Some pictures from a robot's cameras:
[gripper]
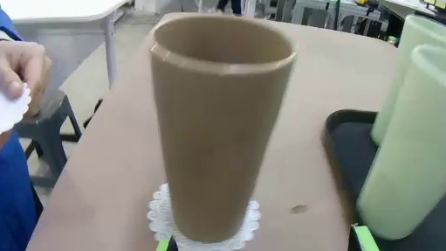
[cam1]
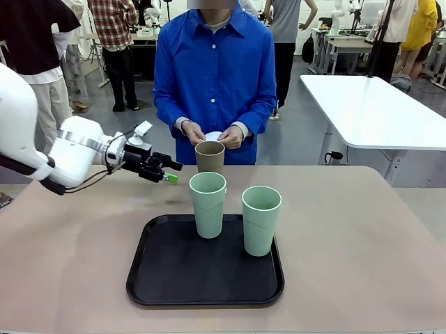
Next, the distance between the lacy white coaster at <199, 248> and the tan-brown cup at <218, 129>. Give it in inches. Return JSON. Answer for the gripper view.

{"estimate_in": 4.9}

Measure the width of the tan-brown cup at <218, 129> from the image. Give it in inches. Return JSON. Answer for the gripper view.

{"estimate_in": 2.8}

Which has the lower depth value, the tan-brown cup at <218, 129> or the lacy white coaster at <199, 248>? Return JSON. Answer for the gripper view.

{"estimate": "tan-brown cup"}

